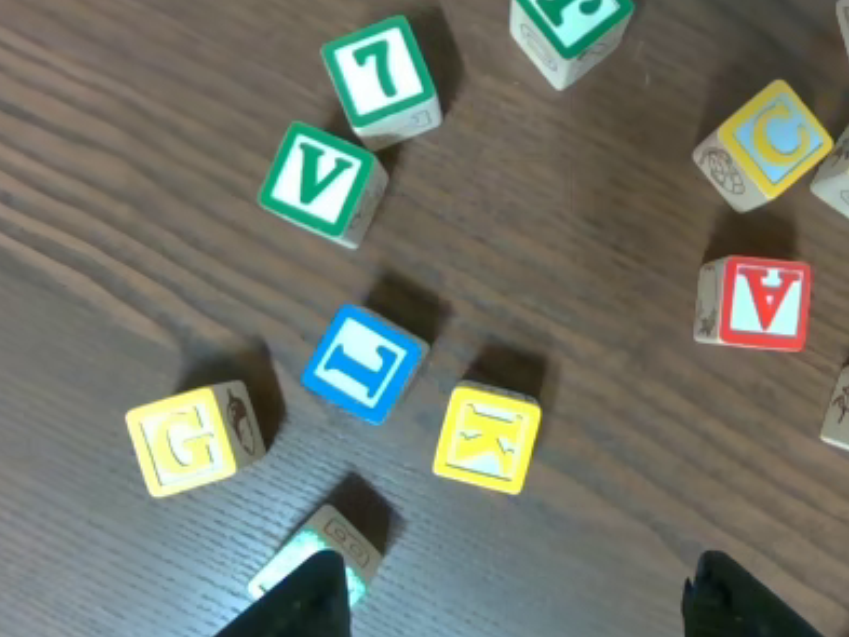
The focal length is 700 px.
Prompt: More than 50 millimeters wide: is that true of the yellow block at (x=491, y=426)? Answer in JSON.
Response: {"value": false}

